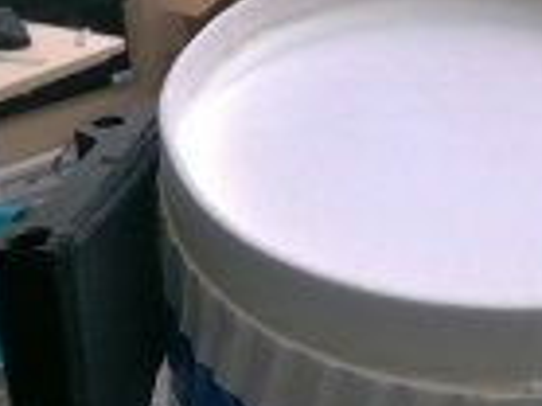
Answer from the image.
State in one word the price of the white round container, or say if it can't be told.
Unknown
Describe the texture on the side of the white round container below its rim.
Vertical ridges
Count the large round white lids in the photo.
Just one
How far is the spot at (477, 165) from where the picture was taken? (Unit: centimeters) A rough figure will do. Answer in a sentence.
The depth of the spot at (477, 165) is 8 centimeters.
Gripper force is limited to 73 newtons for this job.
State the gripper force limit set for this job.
The gripper force limit is 73 newtons.
